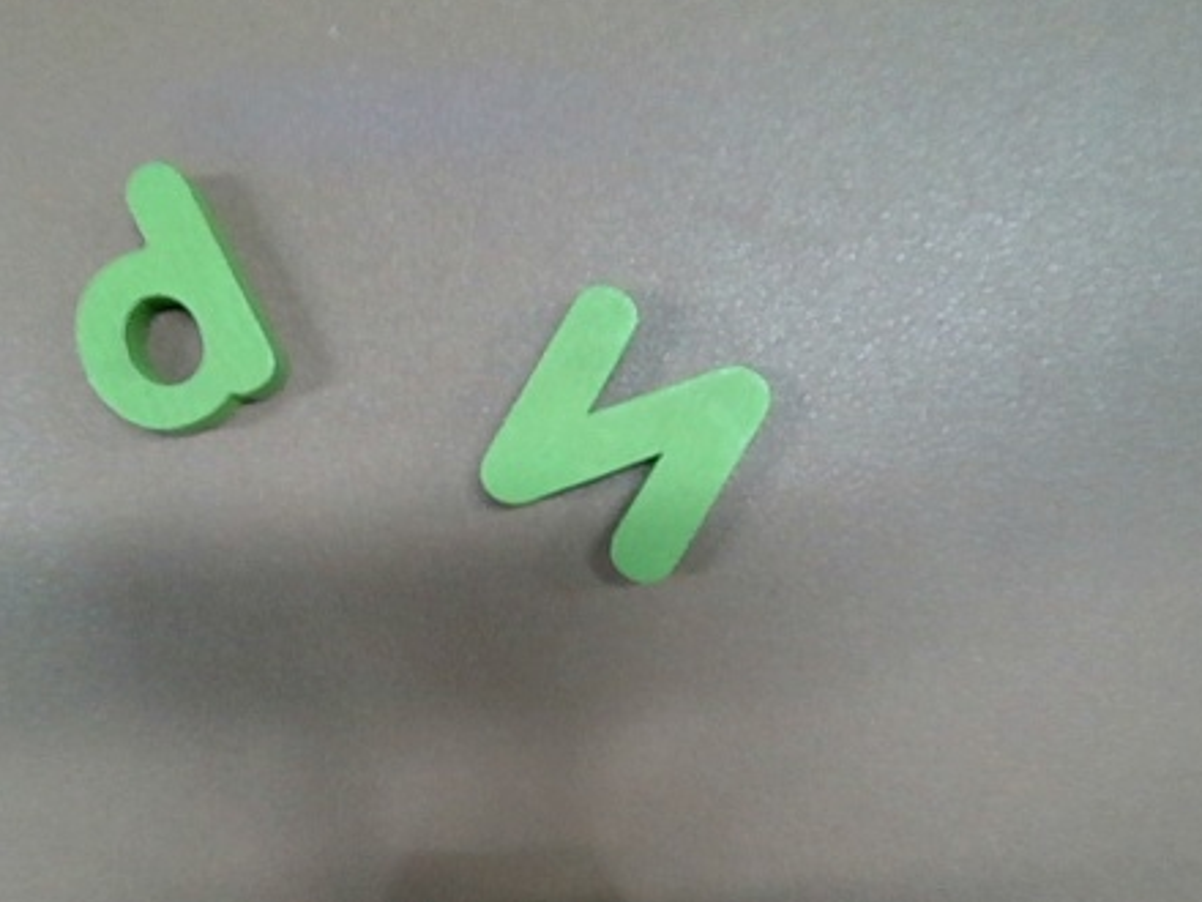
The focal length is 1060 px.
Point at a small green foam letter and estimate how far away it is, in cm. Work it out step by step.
Position in the image: (187, 271)
Edges: (81, 347), (235, 265)
Apparent span = sqrt((235 - 81)^2 + (347 - 265)^2) = 174 px
True span: about 2.4 cm
Distance from the camera = focal length * true span / apparent span = 1060 * 2.4 / 174 = 14.6 cm
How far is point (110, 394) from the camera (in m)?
0.142
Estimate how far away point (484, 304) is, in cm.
14.4
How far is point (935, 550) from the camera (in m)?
0.146
